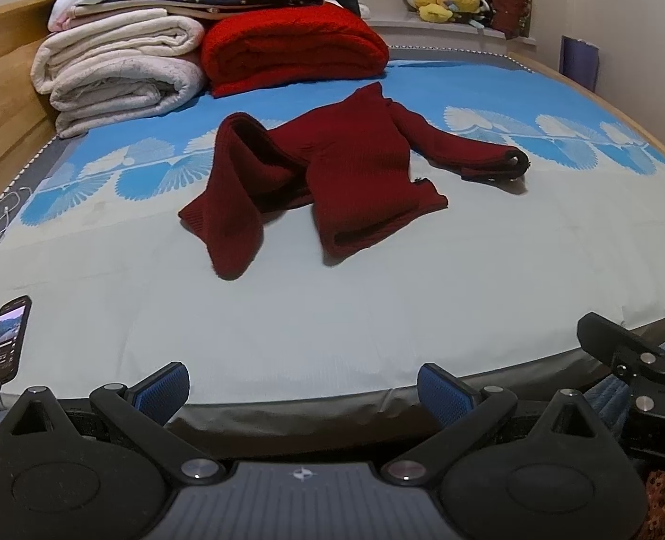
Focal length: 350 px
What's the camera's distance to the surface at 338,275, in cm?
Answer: It's 43.8 cm away.
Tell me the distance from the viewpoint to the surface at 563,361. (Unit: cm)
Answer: 34.9 cm from the camera.
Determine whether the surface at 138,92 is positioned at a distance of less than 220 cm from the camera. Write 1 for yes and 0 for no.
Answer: 1
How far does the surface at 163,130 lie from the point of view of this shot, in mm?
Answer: 827 mm, roughly.
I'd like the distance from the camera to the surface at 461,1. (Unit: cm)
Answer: Close to 122.8 cm.
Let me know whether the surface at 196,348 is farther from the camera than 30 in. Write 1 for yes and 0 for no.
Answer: 0
